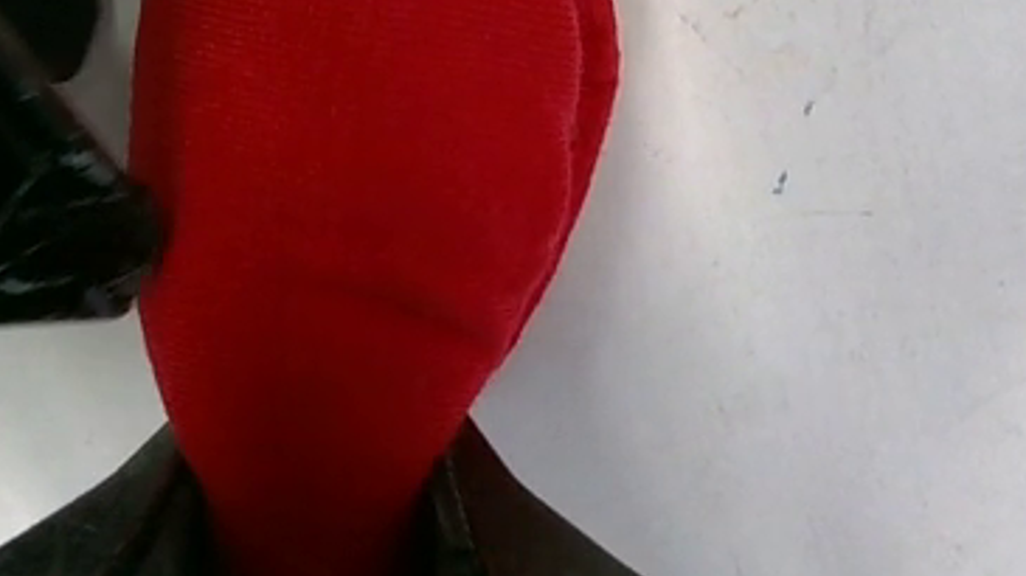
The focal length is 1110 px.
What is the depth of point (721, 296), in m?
0.15
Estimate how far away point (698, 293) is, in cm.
14.8
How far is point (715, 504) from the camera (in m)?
0.16
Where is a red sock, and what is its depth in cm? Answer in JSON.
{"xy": [378, 43], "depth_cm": 9.5}
